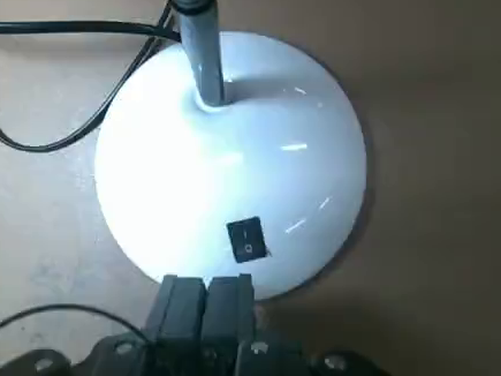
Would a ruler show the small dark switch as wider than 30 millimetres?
No.
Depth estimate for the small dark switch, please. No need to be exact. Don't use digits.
Two hundred eleven millimetres.
